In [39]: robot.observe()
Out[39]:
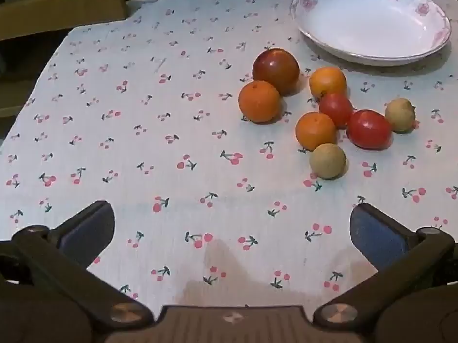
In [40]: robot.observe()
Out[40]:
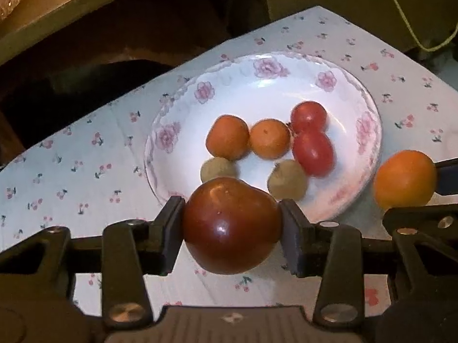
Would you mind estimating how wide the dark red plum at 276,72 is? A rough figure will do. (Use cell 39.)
4cm
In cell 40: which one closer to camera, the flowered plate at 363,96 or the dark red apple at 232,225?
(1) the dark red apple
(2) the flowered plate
1
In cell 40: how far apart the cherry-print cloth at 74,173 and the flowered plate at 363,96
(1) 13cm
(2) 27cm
2
